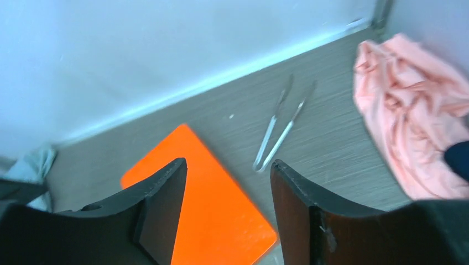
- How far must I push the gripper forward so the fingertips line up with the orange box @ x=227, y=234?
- 53 mm.
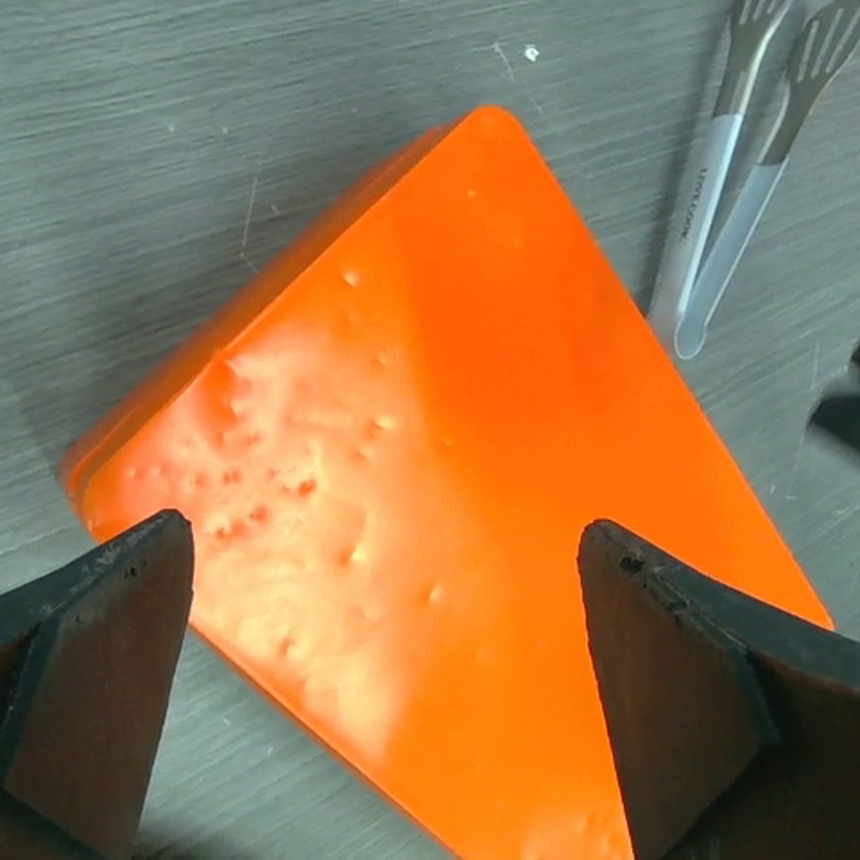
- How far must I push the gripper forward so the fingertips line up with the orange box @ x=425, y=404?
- 99 mm.
